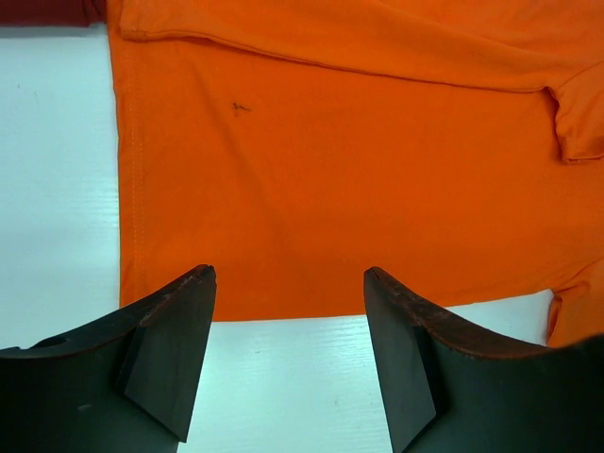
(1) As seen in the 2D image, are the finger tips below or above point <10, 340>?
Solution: above
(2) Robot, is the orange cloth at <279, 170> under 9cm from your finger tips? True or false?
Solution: false
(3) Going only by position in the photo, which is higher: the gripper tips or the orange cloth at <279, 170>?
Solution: the orange cloth at <279, 170>
